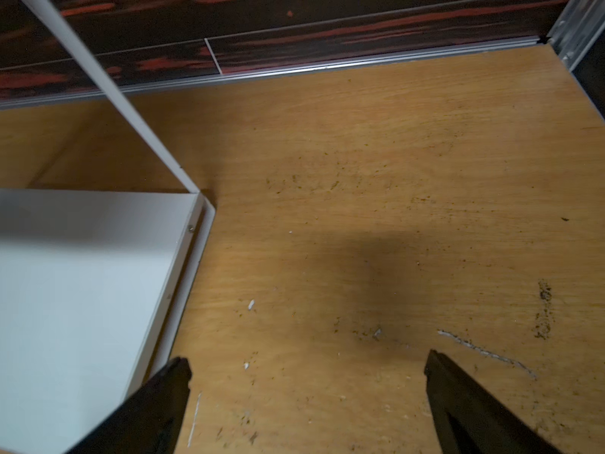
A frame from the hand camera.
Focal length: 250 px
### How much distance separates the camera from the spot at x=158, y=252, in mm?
The spot at x=158, y=252 sits about 222 millimeters away.

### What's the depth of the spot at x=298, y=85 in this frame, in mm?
Roughly 355 millimeters from the viewpoint.

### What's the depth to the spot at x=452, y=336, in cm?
It's about 19.6 centimeters away.

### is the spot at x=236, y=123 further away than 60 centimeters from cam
Nope.

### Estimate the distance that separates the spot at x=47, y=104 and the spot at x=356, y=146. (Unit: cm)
roughly 52.7 centimeters

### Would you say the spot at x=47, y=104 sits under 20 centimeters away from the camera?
Nope.

